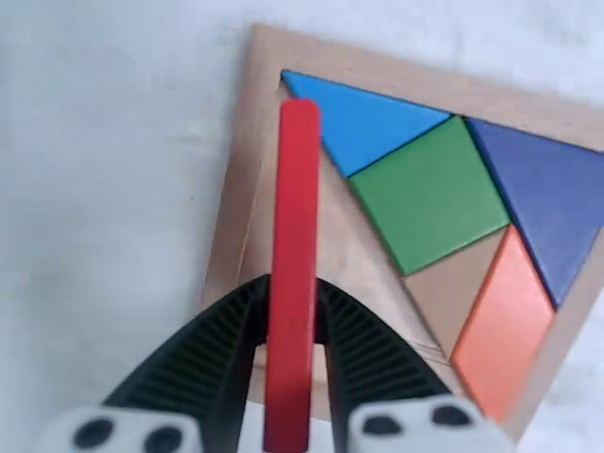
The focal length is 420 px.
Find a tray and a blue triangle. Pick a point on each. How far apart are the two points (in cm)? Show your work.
Tray: pixel (234, 222), depth ~ 13.7 cm
Blue triangle: pixel (363, 118), depth ~ 12.0 cm
Offset in the image plane ~ 4.9 cm
Depth offset = 13.7 - 12.0 = 1.7 cm
Distance = sqrt(offset in the image plane**2 + depth offset**2) = sqrt(4.9**2 + 1.7**2) = 5.2 cm
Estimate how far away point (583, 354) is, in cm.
14.8
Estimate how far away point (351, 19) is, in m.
0.117
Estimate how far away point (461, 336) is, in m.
0.142
